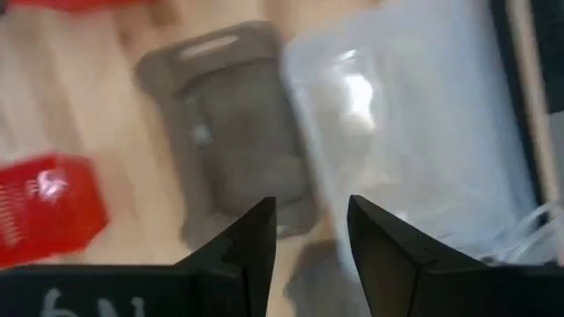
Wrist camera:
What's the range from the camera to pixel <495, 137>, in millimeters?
Roughly 307 millimeters from the viewpoint.

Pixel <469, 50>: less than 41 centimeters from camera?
Yes

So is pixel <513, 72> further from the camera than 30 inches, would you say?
No

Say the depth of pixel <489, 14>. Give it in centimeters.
About 29.5 centimeters.

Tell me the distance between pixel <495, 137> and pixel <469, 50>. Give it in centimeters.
The distance is about 9.8 centimeters.

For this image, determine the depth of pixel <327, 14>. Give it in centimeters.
Pixel <327, 14> sits about 31.3 centimeters away.

